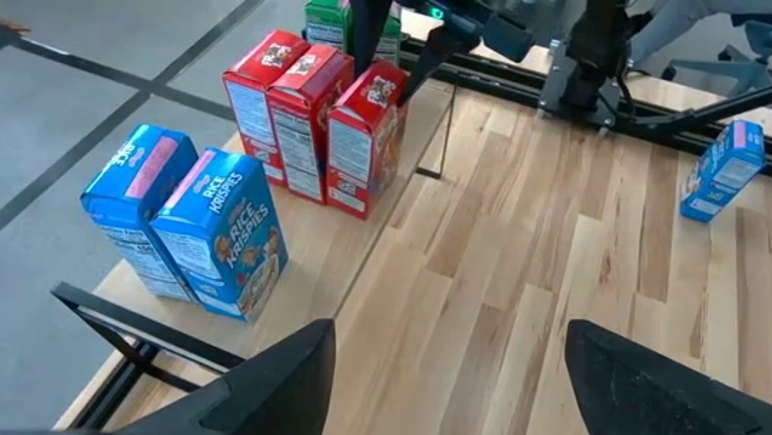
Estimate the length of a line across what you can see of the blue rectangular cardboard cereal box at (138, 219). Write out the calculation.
True size ≈ 11.1 cm
Opposite edges: (137, 274), (140, 125)
Size in pixels = sqrt((140 - 137)^2 + (274 - 125)^2) = 149 px
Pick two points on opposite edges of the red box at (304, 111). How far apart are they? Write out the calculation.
True size ≈ 13.2 cm
Opposite edges: (288, 187), (319, 44)
Size in pixels = sqrt((319 - 288)^2 + (187 - 44)^2) = 146 px
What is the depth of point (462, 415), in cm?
49.8
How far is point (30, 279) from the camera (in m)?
1.45
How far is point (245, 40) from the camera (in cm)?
223.6
